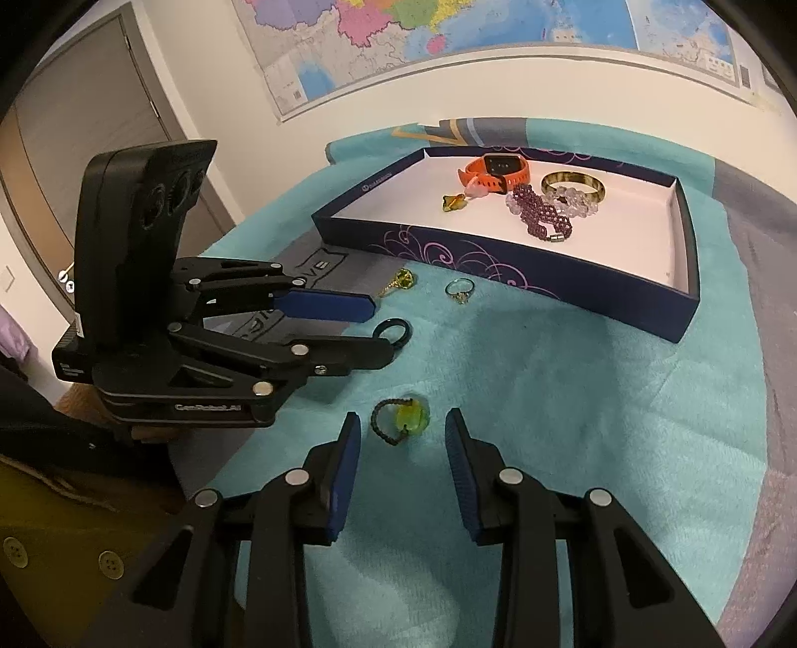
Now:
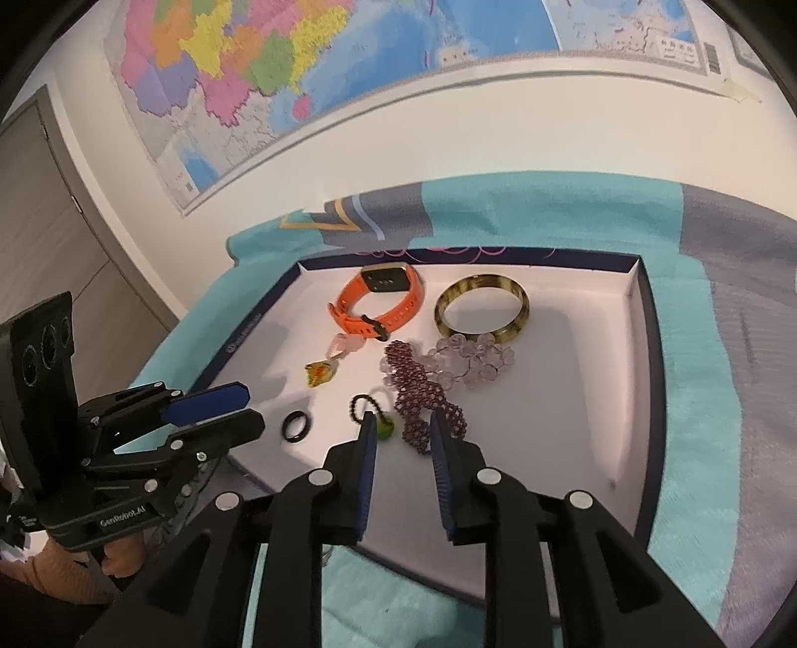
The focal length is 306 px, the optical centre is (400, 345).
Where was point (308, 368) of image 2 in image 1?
[445, 197]
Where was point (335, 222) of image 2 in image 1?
[446, 136]
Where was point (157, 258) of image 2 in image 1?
[232, 166]
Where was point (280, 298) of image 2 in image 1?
[406, 169]
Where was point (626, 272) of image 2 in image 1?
[668, 187]
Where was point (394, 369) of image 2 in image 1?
[518, 200]
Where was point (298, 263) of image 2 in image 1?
[422, 149]
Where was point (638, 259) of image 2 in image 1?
[676, 179]
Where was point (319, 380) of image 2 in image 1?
[455, 205]
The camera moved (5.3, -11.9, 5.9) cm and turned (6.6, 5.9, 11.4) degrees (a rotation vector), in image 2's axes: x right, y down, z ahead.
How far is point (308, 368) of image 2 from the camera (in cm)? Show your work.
In image 1: (445, 197)
Lens distortion: too large to triangulate
Depth ≈ 20.2 cm
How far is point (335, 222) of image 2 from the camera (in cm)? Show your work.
In image 1: (446, 136)
Lens distortion: too large to triangulate
Depth ≈ 36.2 cm
